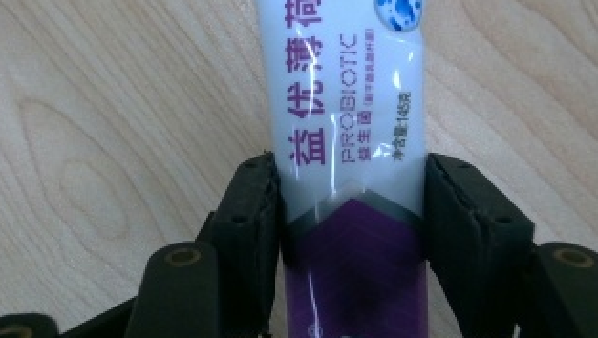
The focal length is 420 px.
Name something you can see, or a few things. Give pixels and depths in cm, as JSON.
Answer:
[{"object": "wooden table", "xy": [58, 104], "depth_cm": 11.1}, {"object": "toothpaste tube", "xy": [344, 104], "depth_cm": 9.1}]

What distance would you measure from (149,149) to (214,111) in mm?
20

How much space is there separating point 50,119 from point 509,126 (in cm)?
12.0

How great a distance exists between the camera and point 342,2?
0.296 ft

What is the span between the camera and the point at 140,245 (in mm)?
113

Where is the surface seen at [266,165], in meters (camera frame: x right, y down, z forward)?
(-0.007, -0.001, 0.086)

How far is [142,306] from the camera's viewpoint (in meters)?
0.06

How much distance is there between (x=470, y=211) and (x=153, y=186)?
0.08 metres

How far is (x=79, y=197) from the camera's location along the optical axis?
0.371 ft

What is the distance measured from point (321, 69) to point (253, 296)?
1.94 inches

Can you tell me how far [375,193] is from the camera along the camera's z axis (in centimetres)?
7.9

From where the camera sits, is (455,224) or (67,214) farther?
(67,214)

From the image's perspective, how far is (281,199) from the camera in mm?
84

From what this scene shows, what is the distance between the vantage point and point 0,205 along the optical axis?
11.5 cm

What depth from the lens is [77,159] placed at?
4.43 inches

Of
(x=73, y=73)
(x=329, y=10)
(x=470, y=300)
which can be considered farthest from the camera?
(x=73, y=73)

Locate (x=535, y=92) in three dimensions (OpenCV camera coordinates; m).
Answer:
(0.062, -0.020, 0.104)
